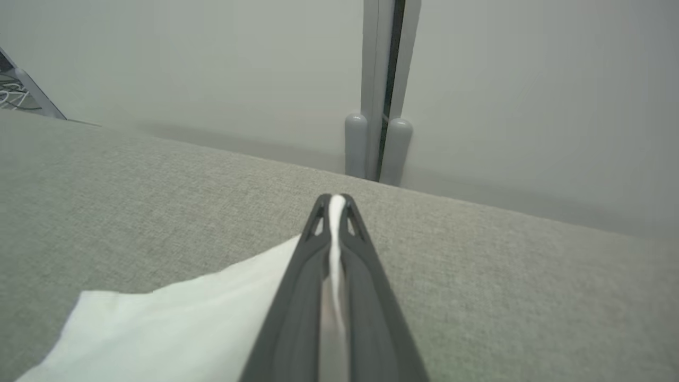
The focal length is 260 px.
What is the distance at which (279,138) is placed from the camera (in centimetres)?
45.9

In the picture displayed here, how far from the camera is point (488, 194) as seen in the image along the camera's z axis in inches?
16.03

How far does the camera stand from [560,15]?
22.3cm

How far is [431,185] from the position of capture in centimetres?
42.8
